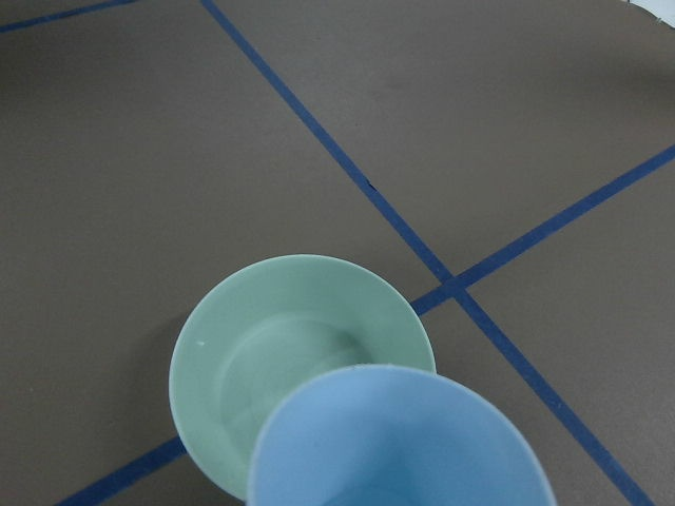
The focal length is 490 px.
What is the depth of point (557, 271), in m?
0.32
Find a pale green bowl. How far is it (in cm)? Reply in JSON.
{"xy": [291, 318], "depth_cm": 27.4}
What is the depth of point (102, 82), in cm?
39.2
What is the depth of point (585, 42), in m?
0.48
